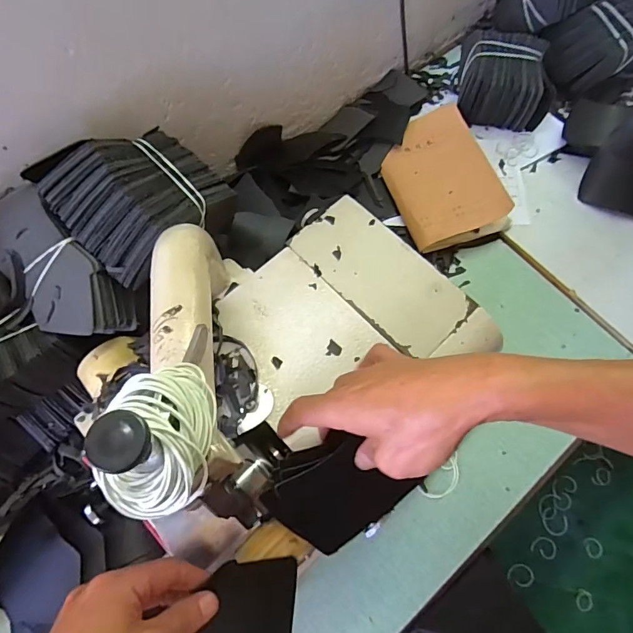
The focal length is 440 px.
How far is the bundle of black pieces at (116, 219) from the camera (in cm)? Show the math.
Edge pixels: (43, 159), (138, 288)
Physical size ≈ 14.6 cm
Apparent size = √((138 - 43)² + (288 - 159)²) = 160 px
Distance = focal length · physical size / apparent size = 440 · 14.6 / 160 = 40.1 cm
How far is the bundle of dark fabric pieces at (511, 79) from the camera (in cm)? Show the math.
Edge pixels: (506, 32), (506, 130)
Physical size ≈ 14.9 cm
Apparent size = 130 - 32 = 98 px
Distance = focal length · physical size / apparent size = 440 · 14.9 / 98 = 66.9 cm
